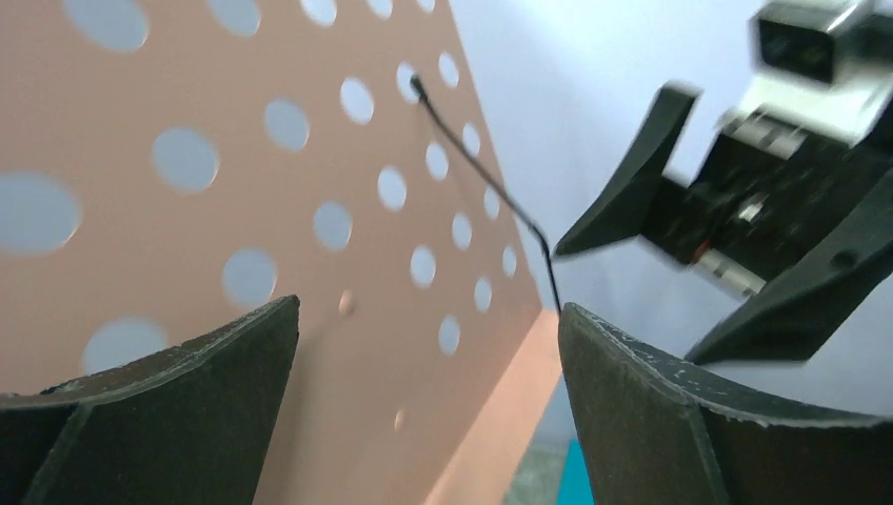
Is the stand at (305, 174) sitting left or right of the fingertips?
From what I can see, left.
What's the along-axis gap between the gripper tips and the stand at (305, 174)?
59 millimetres more.
